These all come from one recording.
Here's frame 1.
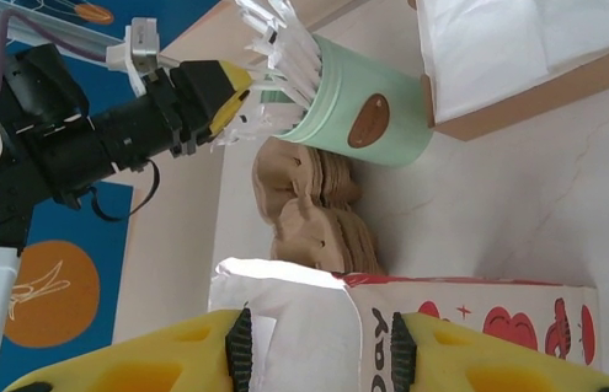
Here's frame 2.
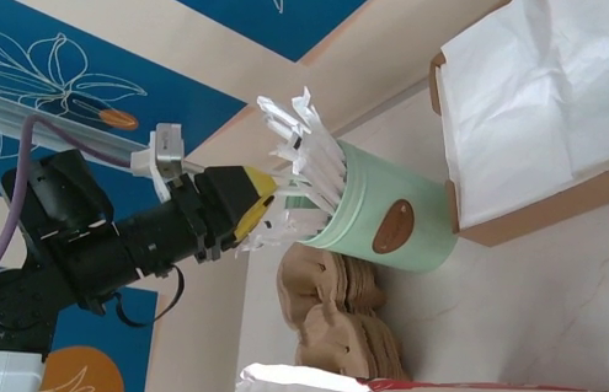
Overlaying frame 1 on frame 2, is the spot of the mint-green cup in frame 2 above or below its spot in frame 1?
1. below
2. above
1.
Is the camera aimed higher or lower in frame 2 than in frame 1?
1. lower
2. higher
2.
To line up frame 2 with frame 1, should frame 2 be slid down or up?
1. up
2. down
1.
